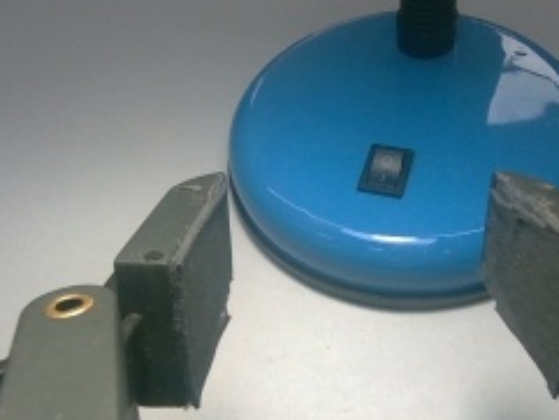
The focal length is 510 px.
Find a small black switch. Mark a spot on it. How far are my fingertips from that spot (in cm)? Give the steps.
Where the fingertips would meet: pixel (361, 244), depth ≈ 11.2 cm
Small black switch: pixel (388, 158), depth ≈ 17.4 cm
Ahead = object depth - fingertip depth = 17.4 - 11.2 = 6.2 cm
Right of the fingertips ≈ 1.4 cm
Down from the fingertips ≈ -2.6 cm
Total distance = sqrt(ahead^2 + right^2 + down^2) = sqrt(6.2^2 + 1.4^2 + (-2.6)^2) = 6.9 cm
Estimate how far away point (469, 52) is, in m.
0.21
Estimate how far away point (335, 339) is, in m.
0.17
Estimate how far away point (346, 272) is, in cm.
16.7
